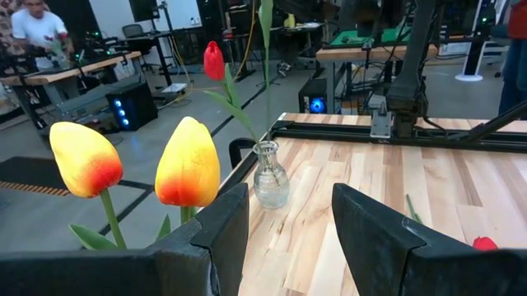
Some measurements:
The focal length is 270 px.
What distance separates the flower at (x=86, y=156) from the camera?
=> 14.4 cm.
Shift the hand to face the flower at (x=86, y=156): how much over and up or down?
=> Left by 10.8 cm and up by 0.3 cm.
